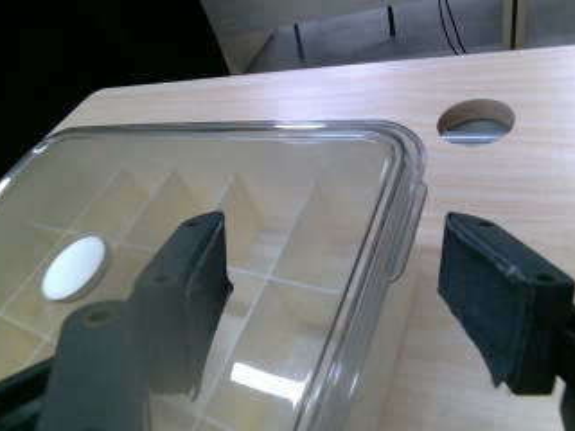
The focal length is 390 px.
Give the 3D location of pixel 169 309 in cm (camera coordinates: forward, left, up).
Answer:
(6.9, 2.1, -1.7)

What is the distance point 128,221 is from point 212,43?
1137mm

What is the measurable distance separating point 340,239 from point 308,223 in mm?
39

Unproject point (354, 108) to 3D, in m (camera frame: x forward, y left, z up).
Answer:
(0.325, -0.057, 0.090)

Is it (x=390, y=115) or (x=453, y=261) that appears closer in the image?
(x=453, y=261)

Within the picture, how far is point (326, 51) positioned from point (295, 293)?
178.9cm

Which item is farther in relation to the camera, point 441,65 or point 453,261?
point 441,65

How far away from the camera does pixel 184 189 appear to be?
278 millimetres

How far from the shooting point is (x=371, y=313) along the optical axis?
124mm

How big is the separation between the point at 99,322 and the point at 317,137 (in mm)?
146

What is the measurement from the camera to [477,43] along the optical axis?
1.376m

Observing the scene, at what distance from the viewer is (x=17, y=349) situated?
0.236 m

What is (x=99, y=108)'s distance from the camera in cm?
54.9

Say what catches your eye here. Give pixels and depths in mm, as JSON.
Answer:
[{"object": "disc", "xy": [76, 266], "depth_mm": 188}]

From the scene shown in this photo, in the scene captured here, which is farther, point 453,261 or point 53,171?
point 53,171

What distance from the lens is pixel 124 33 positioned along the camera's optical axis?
114.9 centimetres

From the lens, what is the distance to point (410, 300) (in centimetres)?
19.8

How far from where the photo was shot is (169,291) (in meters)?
0.068
